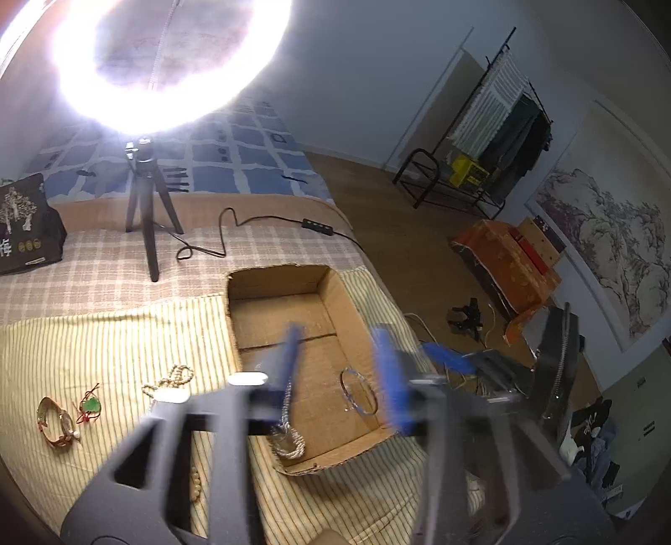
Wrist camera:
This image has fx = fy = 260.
what depth is the surface at x=289, y=149 at
Answer: Approx. 85.0 cm
What's the camera depth reading for the surface at x=302, y=74?
Answer: Approx. 122.7 cm
I wonder if the surface at x=238, y=178 is further away from the camera than the surface at x=498, y=146.
Answer: No
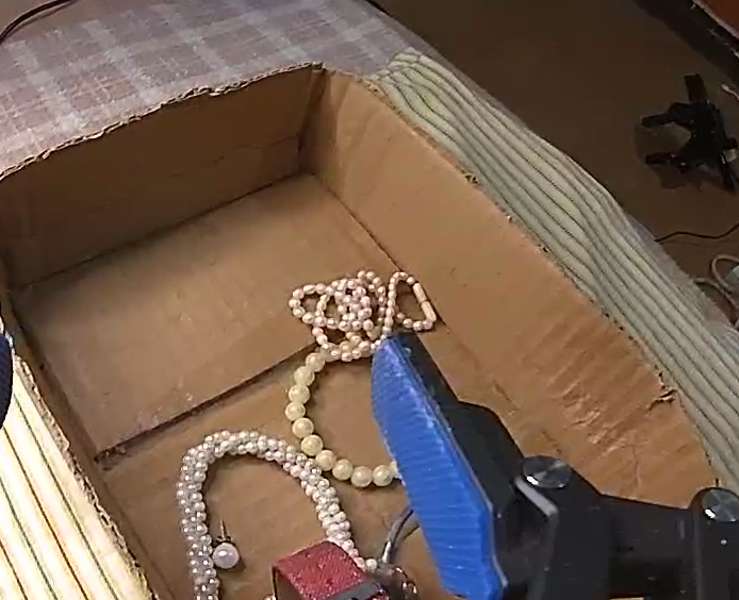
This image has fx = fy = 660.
what depth is the surface at x=378, y=150 at
Answer: Approx. 27.4 cm
What's the camera depth reading for the surface at x=280, y=232?
Answer: Approx. 28.5 cm
I wonder if the surface at x=233, y=245 is further away from the camera than the surface at x=694, y=364.
Answer: No
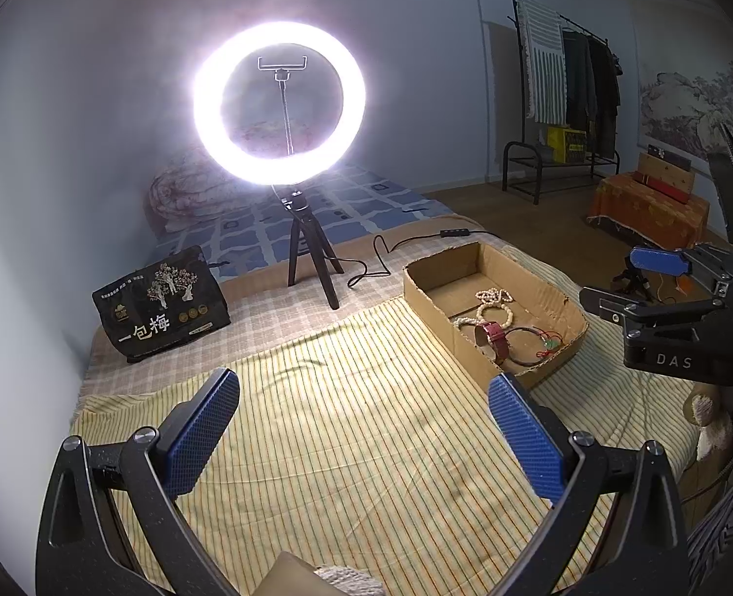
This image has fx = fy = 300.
what depth is the surface at x=326, y=409 at
Answer: Approx. 34.5 cm
What's the camera depth reading for the surface at x=183, y=417?
Answer: Approx. 7.8 cm
I wonder if the surface at x=498, y=469 is further away from the camera than the surface at x=138, y=246.
Answer: No
